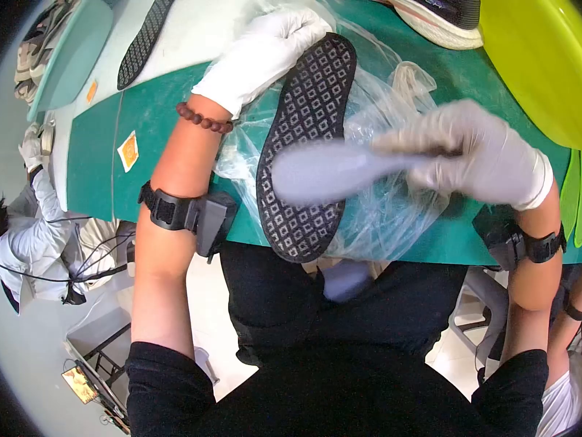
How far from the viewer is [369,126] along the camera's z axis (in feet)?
0.646

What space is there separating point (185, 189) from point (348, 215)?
0.536 feet

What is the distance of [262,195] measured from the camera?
22.5cm

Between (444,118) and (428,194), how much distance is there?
101mm

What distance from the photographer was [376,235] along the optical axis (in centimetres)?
21.6

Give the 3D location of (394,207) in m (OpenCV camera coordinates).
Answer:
(0.103, -0.011, 0.207)

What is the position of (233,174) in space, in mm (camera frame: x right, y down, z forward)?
(-63, -48, 235)

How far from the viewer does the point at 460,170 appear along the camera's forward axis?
125 millimetres

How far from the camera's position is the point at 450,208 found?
192 mm

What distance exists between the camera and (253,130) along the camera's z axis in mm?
223

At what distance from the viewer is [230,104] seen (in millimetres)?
172

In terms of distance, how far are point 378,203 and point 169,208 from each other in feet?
0.677

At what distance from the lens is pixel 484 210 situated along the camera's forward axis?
0.600ft

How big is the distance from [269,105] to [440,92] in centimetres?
19.0

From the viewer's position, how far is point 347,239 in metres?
0.222

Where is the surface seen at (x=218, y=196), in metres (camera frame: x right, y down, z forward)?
(-0.071, -0.021, 0.211)
